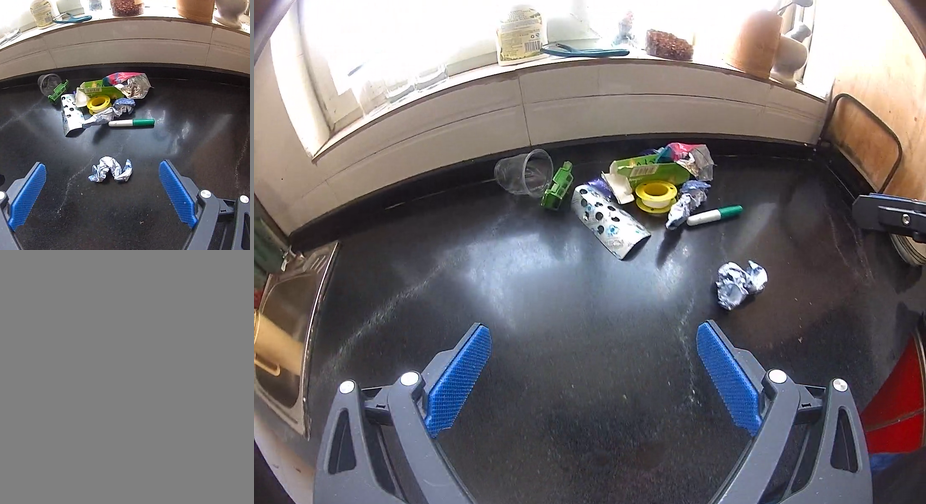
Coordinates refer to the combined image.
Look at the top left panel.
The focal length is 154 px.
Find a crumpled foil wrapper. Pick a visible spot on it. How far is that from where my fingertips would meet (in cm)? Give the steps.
Where the fingertips would meet: at (105, 165), depth ≈ 12.9 cm
Crumpled foil wrapper: at (111, 169), depth ≈ 26.4 cm
Forward = object depth - fingertip depth = 26.4 - 12.9 = 13.5 cm
Right of the fingertips ≈ 1.3 cm
Down from the fingertips ≈ 4.8 cm
Total distance = sqrt(forward^2 + right^2 + down^2) = sqrt(13.5^2 + 1.3^2 + 4.8^2) = 14.4 cm
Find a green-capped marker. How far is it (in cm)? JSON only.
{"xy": [131, 122], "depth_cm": 32.4}
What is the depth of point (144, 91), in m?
0.349
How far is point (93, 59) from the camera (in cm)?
40.8
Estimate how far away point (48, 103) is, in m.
0.430
